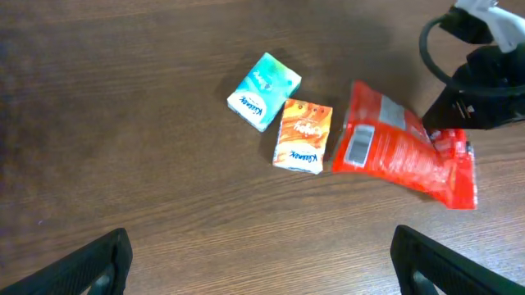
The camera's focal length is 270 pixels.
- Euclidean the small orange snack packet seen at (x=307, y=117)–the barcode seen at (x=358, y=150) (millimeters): 65
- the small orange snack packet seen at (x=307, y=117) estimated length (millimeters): 76
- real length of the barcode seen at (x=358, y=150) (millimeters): 44
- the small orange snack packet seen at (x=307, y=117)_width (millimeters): 51
